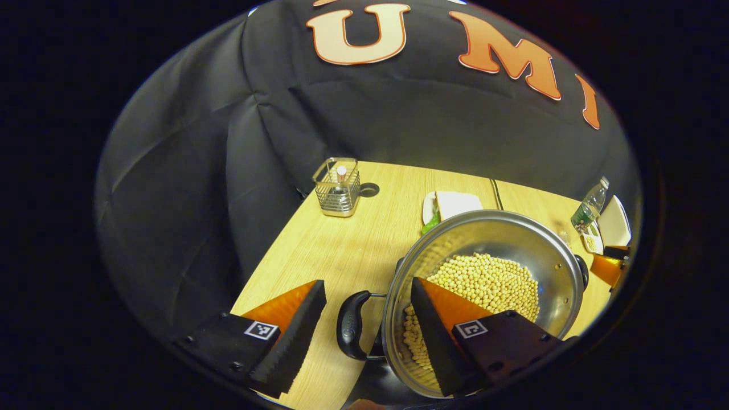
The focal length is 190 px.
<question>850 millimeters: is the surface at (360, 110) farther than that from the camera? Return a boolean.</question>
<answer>false</answer>
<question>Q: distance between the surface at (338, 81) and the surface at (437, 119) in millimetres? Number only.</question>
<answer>288</answer>
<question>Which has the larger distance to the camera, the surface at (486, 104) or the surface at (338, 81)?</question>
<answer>surface at (338, 81)</answer>
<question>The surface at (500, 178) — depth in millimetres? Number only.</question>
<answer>448</answer>
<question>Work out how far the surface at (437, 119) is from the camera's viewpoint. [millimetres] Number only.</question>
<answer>394</answer>
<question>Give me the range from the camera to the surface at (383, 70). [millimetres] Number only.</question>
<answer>317</answer>
